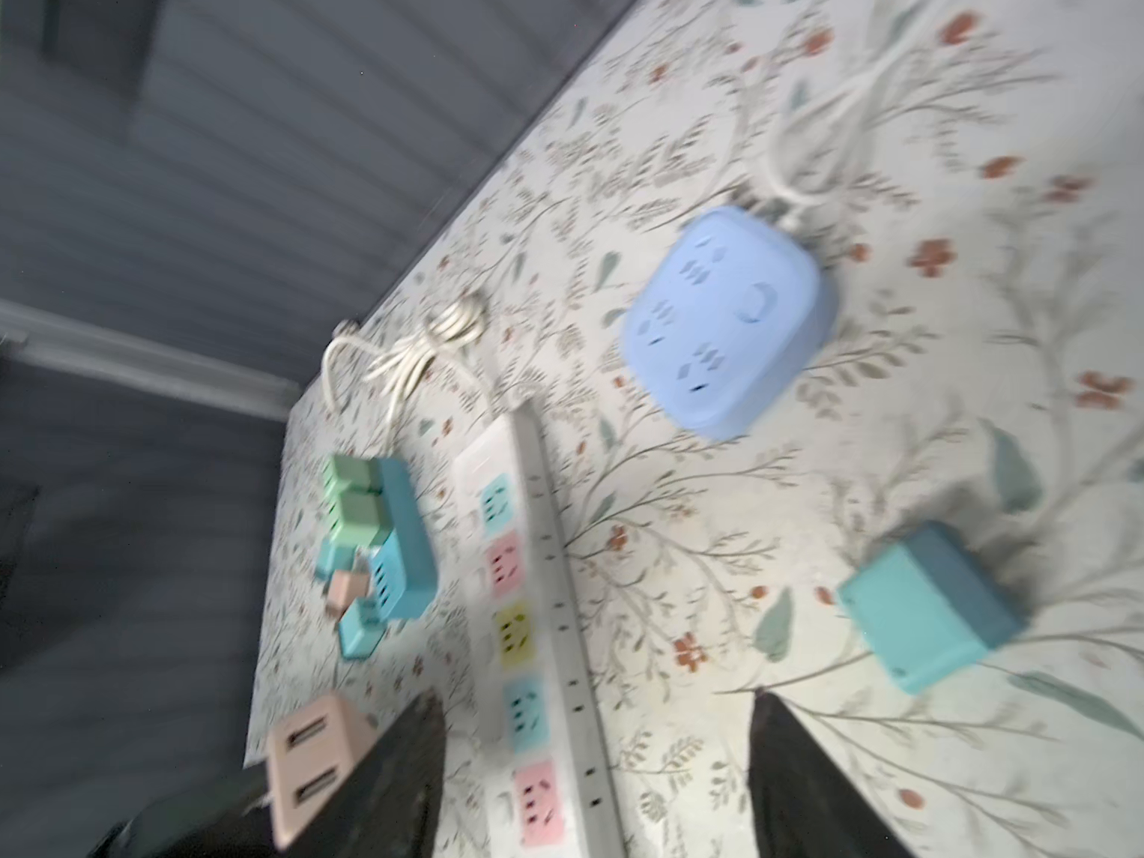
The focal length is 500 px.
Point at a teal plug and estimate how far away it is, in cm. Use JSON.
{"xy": [930, 609], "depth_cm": 17.2}
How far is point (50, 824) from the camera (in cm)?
56.7
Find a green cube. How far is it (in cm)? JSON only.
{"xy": [360, 525], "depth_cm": 43.5}
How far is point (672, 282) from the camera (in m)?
0.282
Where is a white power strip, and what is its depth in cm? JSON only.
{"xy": [555, 825], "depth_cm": 26.2}
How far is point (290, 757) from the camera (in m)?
0.160
